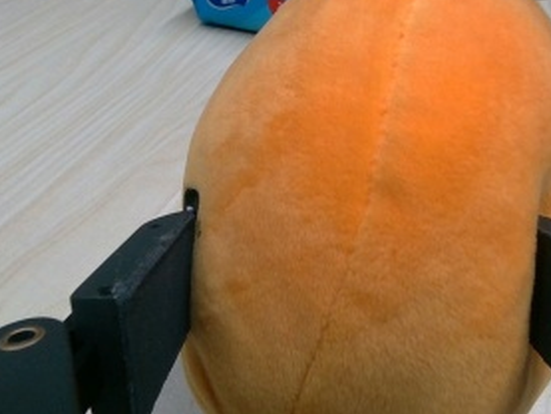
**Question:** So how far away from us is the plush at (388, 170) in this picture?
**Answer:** 67 mm

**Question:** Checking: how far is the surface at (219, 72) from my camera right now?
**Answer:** 284 mm

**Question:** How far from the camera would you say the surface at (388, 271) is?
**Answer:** 65 mm

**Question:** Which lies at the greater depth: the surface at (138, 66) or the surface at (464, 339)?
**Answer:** The surface at (138, 66)

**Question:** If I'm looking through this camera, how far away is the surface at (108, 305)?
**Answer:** 64 mm

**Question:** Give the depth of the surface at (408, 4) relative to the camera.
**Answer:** 72 mm

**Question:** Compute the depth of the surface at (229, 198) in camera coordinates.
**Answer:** 79 mm

